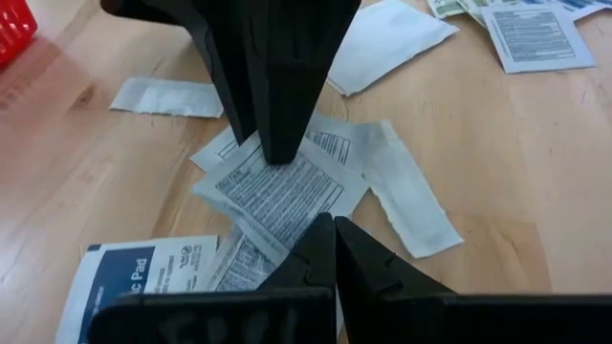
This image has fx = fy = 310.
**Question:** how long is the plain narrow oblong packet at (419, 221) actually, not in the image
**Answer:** 5.5 cm

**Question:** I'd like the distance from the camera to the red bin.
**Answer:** 17.6 cm

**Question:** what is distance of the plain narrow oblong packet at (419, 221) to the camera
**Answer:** 11.7 cm

